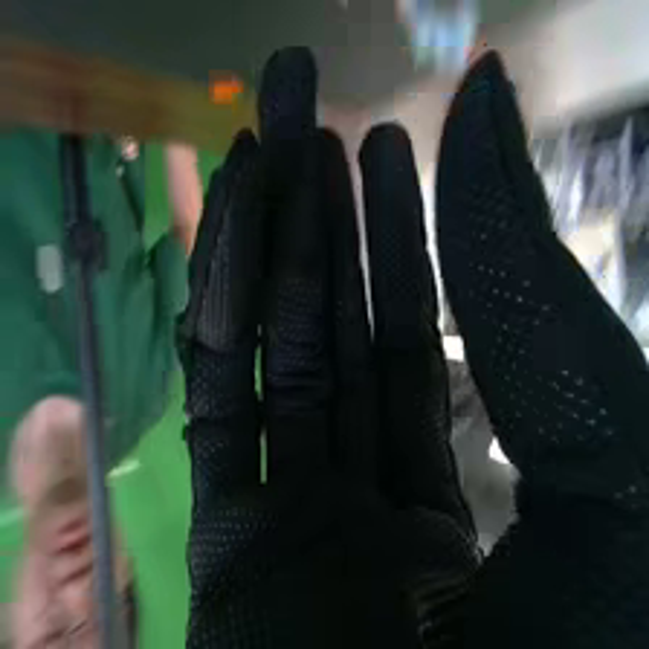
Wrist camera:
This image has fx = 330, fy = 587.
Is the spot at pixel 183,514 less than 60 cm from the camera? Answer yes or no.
No

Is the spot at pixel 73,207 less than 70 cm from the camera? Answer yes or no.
Yes

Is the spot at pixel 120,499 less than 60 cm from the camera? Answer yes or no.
No

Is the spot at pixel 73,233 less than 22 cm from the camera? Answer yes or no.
No

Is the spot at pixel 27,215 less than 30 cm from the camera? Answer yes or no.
No

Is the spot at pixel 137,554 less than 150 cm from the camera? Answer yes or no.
Yes

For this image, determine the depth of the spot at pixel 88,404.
32.8 cm

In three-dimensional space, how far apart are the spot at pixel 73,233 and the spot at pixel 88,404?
9.7 cm

